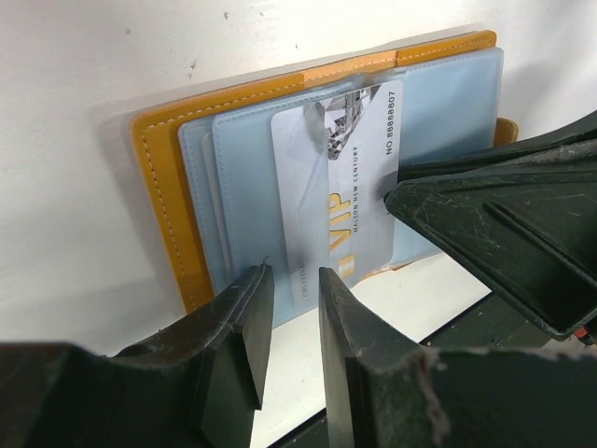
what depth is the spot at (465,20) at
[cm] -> 17.2 cm
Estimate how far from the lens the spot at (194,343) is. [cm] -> 7.7 cm
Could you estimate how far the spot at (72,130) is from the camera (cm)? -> 10.7 cm
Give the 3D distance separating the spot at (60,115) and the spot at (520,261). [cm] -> 15.5 cm
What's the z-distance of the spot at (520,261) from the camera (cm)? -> 14.7 cm
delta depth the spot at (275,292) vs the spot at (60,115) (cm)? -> 5.4 cm
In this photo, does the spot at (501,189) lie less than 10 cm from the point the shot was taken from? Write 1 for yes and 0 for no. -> 0
